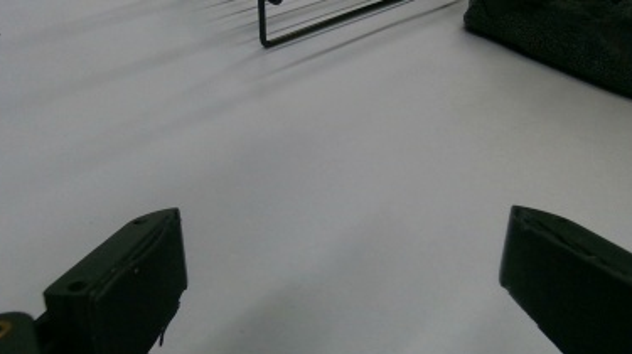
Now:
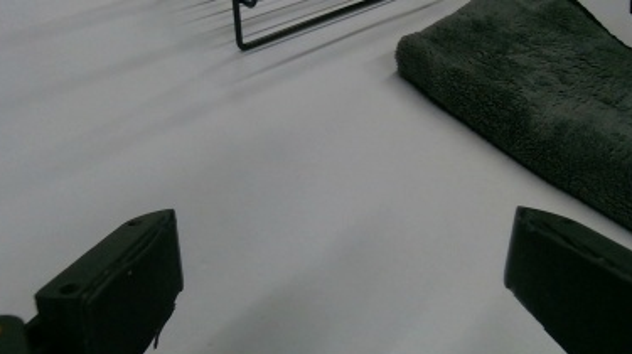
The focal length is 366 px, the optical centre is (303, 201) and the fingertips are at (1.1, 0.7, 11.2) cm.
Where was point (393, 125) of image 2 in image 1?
[417, 122]
